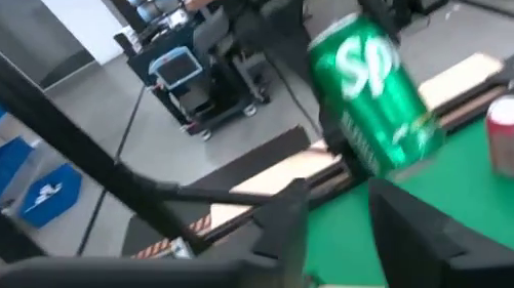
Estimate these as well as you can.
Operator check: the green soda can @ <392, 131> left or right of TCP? Hmm, right.
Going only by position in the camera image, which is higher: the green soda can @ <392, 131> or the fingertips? The green soda can @ <392, 131> is higher in the camera image.
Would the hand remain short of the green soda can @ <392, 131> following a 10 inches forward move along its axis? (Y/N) N.
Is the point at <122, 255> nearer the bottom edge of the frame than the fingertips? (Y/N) Y.
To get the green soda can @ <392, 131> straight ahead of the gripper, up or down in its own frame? Move down.
